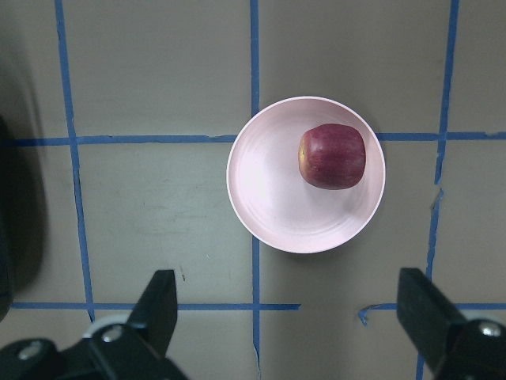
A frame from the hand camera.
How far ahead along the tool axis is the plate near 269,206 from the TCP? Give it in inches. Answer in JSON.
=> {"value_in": 12.7}
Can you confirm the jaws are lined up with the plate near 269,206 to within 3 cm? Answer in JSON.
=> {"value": false}
